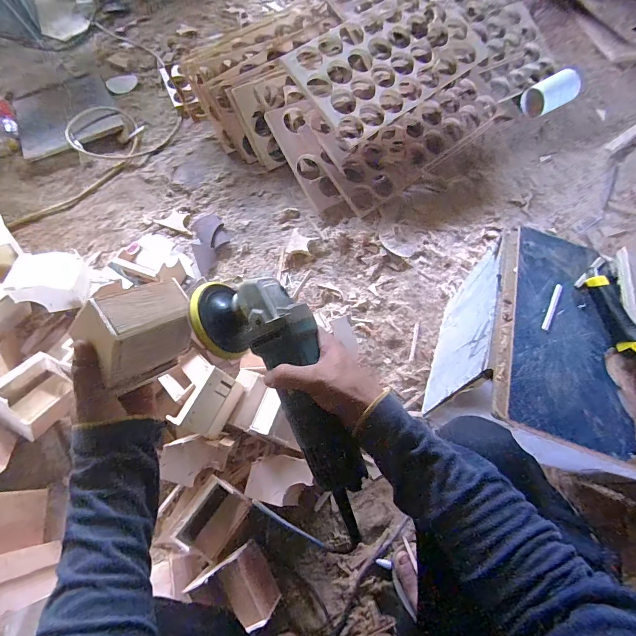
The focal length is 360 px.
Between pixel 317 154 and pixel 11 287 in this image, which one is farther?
pixel 317 154

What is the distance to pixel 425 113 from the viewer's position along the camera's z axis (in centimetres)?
94.5

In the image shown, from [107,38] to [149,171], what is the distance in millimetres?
665

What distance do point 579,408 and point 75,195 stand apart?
116.8 cm

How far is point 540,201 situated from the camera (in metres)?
0.98

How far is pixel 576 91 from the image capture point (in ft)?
3.52

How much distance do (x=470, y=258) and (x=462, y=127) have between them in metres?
0.40

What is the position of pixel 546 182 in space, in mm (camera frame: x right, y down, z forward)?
(643, -381, 1012)

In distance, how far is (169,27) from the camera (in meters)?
1.21

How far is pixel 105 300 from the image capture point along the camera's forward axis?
33.6cm

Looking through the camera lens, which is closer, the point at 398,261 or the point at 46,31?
the point at 398,261

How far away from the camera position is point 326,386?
0.35 m

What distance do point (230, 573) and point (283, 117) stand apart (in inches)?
38.29

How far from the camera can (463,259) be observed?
88.2cm

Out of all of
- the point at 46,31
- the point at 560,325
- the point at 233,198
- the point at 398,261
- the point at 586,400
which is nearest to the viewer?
the point at 586,400

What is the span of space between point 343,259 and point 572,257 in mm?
447

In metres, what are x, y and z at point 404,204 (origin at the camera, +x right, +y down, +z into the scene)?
(0.230, -0.302, 0.953)

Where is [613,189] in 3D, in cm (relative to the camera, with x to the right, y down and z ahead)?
(79.9, -34.7, 97.2)

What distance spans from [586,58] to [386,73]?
0.78m

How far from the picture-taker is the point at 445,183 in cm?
98.8

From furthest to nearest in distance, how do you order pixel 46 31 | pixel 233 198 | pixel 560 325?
pixel 46 31 → pixel 233 198 → pixel 560 325

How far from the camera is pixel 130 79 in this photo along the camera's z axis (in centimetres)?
110.0

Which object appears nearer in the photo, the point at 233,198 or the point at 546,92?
the point at 233,198
